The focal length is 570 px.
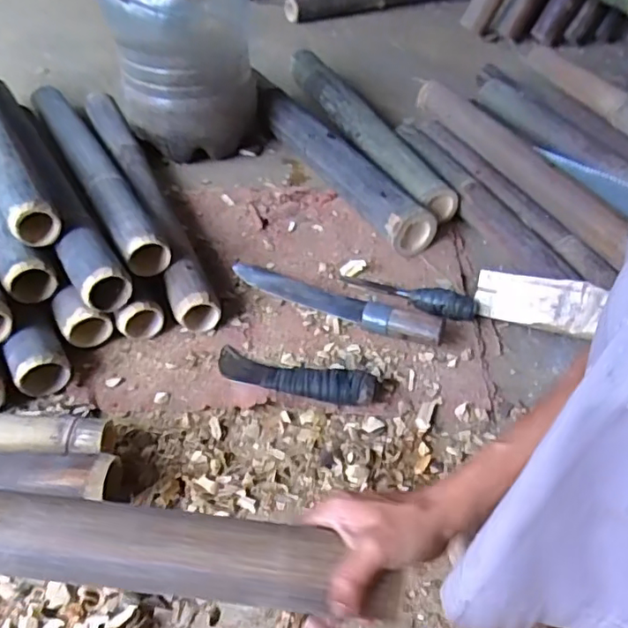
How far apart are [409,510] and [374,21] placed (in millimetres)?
1387

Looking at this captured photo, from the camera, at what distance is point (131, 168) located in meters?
0.935

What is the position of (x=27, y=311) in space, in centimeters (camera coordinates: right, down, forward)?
(-34.0, -0.2, 70.7)

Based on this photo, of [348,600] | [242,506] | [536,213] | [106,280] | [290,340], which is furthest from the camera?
[536,213]

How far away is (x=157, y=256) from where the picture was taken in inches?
29.70

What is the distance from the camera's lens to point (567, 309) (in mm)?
706

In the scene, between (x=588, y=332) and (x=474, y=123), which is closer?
(x=588, y=332)

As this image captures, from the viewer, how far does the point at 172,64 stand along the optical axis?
927 millimetres

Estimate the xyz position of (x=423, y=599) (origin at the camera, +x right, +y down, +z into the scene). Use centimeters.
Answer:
(10.7, 27.4, 54.2)

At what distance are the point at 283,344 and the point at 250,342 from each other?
42 mm

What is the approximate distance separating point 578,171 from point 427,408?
47.6 centimetres

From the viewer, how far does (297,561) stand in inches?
14.90

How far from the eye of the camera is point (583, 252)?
2.623 ft

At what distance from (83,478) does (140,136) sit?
0.670 meters

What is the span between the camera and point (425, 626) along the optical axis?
1.737 feet

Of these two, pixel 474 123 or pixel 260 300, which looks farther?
pixel 474 123

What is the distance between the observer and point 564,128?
98.5cm

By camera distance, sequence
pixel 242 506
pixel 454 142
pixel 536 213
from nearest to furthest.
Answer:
pixel 242 506 → pixel 536 213 → pixel 454 142

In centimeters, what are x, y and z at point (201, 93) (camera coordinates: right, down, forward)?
(-18.1, -36.0, 95.7)

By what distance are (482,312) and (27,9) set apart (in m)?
1.366

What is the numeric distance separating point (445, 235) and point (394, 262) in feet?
0.357

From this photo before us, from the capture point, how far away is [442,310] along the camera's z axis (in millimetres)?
773

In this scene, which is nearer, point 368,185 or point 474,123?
point 368,185
